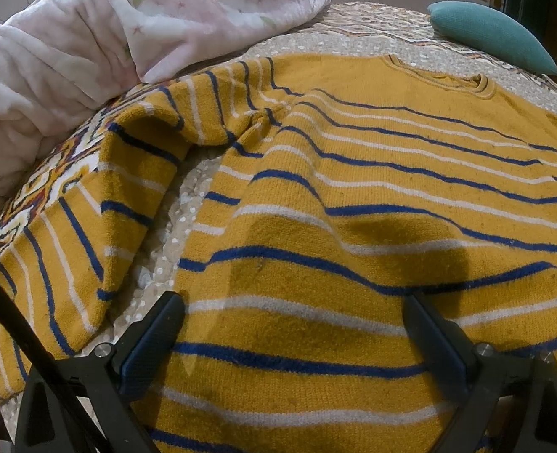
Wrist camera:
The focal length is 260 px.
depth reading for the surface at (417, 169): 14.1 cm.
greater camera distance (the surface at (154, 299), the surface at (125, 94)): The surface at (125, 94).
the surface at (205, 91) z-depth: 15.4 cm.
